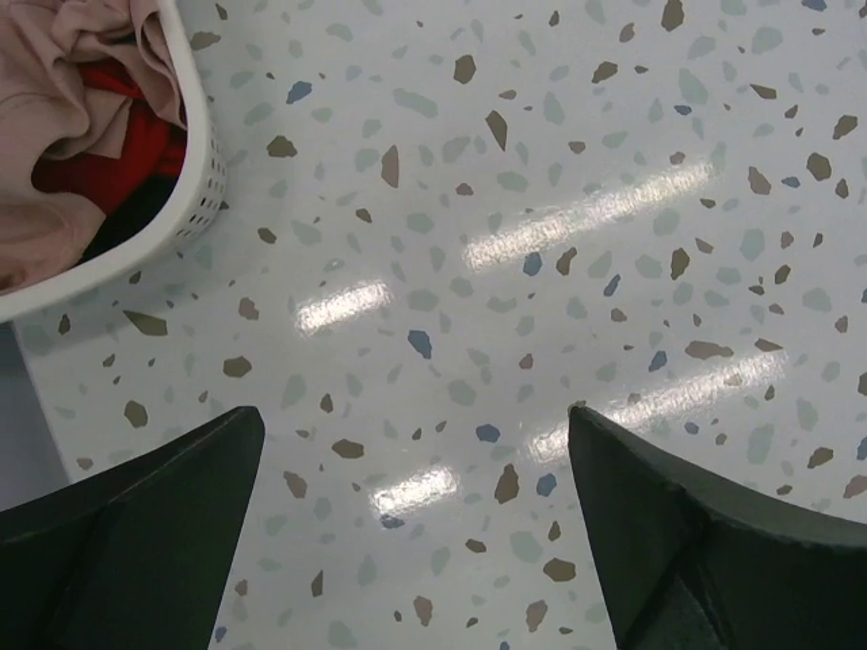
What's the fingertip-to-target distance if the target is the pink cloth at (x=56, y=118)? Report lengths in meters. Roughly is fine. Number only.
0.23
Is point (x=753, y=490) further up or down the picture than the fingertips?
down
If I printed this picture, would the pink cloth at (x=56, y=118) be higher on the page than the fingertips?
yes
